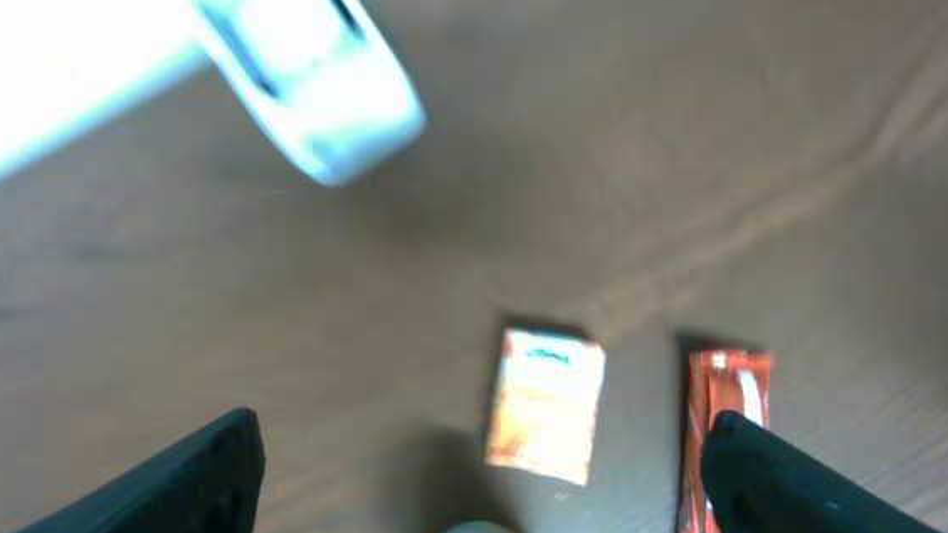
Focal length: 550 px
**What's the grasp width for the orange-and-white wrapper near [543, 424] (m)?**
0.053

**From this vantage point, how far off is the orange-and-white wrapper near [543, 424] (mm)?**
287

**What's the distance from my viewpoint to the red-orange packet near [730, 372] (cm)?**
29.0

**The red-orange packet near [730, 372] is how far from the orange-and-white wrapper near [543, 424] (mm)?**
104

